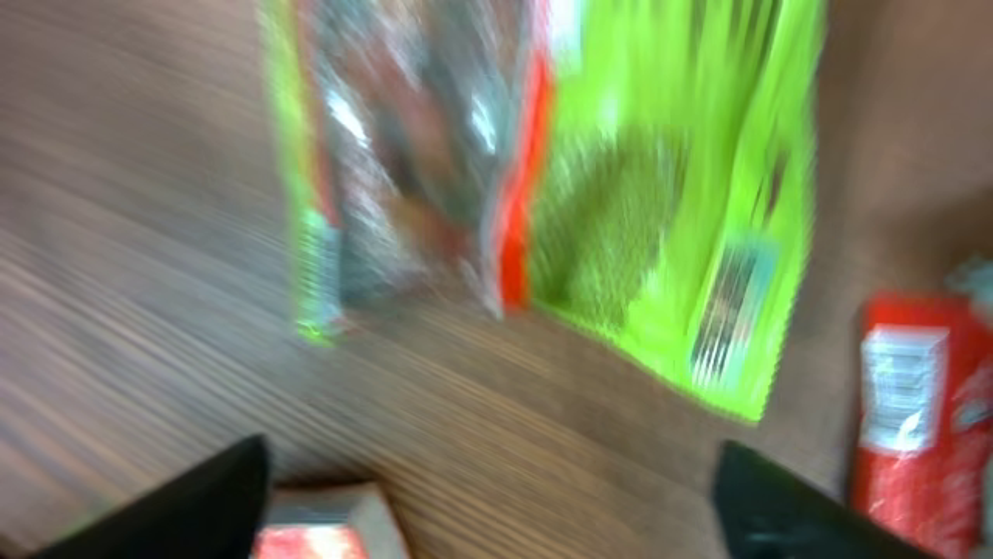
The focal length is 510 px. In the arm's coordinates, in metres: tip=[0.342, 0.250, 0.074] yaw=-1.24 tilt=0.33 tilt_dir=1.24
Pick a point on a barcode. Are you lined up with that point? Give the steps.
Barcode: pixel (902, 350)
Spot straight below the gripper: (555, 328)
Error right in the picture ≈ 0.098 m
Error up in the picture ≈ 0.004 m
Picture right, in the arm's axes = (cos(yaw), sin(yaw)) = (cos(-1.24), sin(-1.24)) = (0.325, -0.946)
Picture up, in the arm's axes = (-sin(yaw), cos(yaw)) = (0.946, 0.325)
Move = error right · picture right + error up · picture up = 0.098 · (0.325, -0.946) + 0.004 · (0.946, 0.325) = (0.036, -0.091) m
New position = tip + move = (0.342, 0.250) + (0.036, -0.091) = (0.378, 0.159) m
Distance to move = √(0.036² + (-0.091)²) = 0.098 m
Lined up (within 0.02 m)? 0.098 ≥ 0.02, so no
